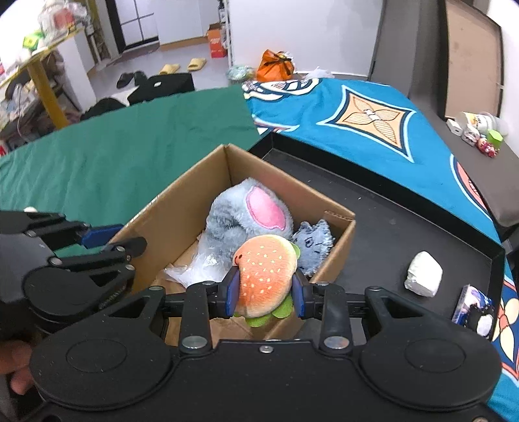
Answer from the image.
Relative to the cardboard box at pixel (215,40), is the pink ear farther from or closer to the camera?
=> closer
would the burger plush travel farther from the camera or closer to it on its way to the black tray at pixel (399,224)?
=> farther
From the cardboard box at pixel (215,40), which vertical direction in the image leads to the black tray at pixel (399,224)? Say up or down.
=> down
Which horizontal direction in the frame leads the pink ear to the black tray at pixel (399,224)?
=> right
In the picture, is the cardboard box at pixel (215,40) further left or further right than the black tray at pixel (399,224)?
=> left
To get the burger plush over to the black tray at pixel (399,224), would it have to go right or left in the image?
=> right
